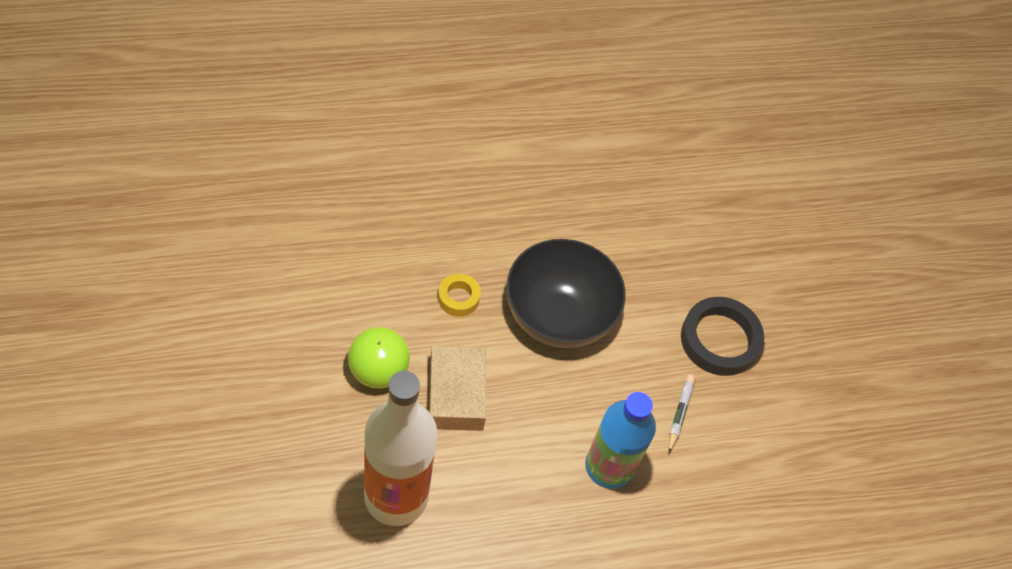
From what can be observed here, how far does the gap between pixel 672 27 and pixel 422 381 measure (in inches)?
29.09

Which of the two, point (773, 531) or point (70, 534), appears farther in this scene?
point (773, 531)

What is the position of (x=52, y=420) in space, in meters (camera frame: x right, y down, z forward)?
(-0.540, 0.162, 1.374)

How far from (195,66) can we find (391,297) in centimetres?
47.9

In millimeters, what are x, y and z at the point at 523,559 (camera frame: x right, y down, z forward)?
(21, 322, 1348)

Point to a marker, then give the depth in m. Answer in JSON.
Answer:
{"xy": [681, 410], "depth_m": 1.457}

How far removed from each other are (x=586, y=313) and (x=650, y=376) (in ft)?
0.389

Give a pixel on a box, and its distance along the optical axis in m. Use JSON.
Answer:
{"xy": [457, 388], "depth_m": 1.410}

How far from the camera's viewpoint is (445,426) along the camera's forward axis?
1412 millimetres

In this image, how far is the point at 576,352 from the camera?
149.8 cm

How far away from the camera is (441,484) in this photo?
138.5cm

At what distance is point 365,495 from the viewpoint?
1342 mm

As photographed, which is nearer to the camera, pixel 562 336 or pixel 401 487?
pixel 401 487

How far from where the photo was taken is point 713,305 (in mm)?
1528

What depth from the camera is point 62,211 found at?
1.524m

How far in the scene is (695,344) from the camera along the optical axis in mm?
1494

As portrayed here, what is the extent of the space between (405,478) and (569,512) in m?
0.252

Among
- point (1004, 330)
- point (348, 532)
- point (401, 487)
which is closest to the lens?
point (401, 487)

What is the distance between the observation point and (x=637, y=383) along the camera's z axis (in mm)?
1484
